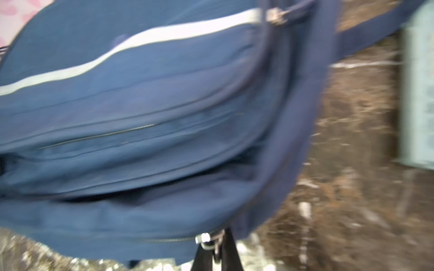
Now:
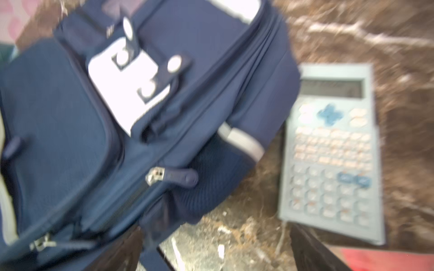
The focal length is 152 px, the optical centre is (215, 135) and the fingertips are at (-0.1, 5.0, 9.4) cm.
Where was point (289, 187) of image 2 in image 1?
[427, 117]
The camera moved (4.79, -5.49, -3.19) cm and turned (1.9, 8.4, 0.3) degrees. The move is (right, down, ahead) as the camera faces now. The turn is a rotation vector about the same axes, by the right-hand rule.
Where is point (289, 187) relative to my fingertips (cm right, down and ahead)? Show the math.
Same point in image 1: (427, 117)
Lens distortion: small
Corrected for the turn = (427, 117) rotated by (-1.9, -8.4, -0.3) degrees = (372, 124)
Disparity in x = 372 - 289 = 83 px
Pixels from centre = 372 - 215 = 157 px
Depth = (focal length · move right - pixels from centre · move ahead) / disparity = (152 · 4.79 - 157 · (-3.19)) / 83 = (728.08 - (-500.83)) / 83 = 1228.91 / 83 = 14.8 cm
Right of the camera ≈ 7.2 cm
Down from the camera ≈ 4.7 cm
From the fingertips = (right, down, depth) - fingertips = (7.2, 4.7, 14.8) - (-0.1, 5.0, 9.4) = (7.3, -0.3, 5.4) cm
Between the fingers? no
